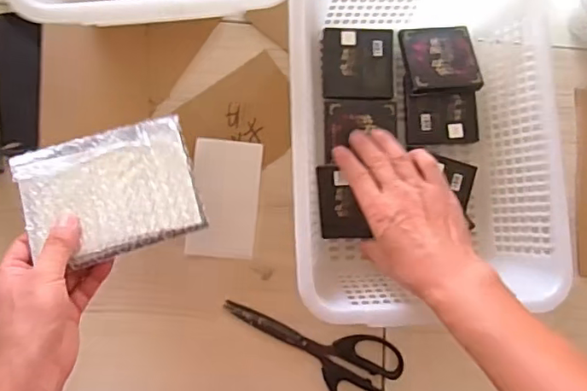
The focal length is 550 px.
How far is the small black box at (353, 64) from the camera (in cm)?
63.1
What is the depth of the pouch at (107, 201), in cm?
51.7
